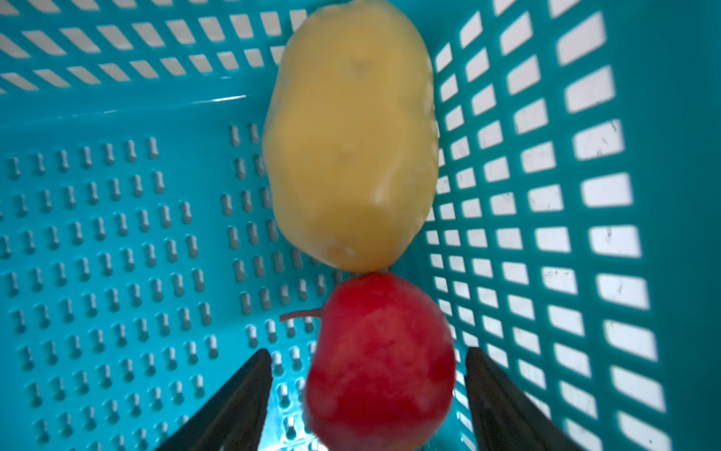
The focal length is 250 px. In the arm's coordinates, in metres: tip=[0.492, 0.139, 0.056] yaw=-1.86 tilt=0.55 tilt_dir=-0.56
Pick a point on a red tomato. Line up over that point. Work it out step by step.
Red tomato: at (382, 359)
Where the gripper would land: (366, 363)
Gap right in the image ≈ 0.002 m
Gap up in the image ≈ 0.009 m
Image right, in the arm's axes = (cos(yaw), sin(yaw)) = (cos(-1.86), sin(-1.86)) = (-0.285, -0.958)
Image up, in the arm's axes = (-sin(yaw), cos(yaw)) = (0.958, -0.285)
Move = gap right × image right + gap up × image up = 0.002 × (-0.285, -0.958) + 0.009 × (0.958, -0.285) = (0.008, -0.004) m
New position = tip + move = (0.492, 0.139) + (0.008, -0.004) = (0.500, 0.135) m
Distance to move = √(0.008² + (-0.004)²) = 0.009 m
Lined up to begin with (within 0.02 m)? 0.009 < 0.02, so yes
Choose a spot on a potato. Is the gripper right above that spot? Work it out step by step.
Potato: at (350, 136)
Where the gripper would land: (366, 363)
Gap right in the image ≈ -0.008 m
Gap up in the image ≈ 0.074 m
Image right, in the arm's axes = (cos(yaw), sin(yaw)) = (cos(-1.86), sin(-1.86)) = (-0.285, -0.958)
Image up, in the arm's axes = (-sin(yaw), cos(yaw)) = (0.958, -0.285)
Move = gap right × image right + gap up × image up = -0.008 × (-0.285, -0.958) + 0.074 × (0.958, -0.285) = (0.073, -0.013) m
New position = tip + move = (0.492, 0.139) + (0.073, -0.013) = (0.565, 0.126) m
Distance to move = √(0.073² + (-0.013)²) = 0.074 m
Lined up (within 0.02 m)? 0.074 ≥ 0.02, so no
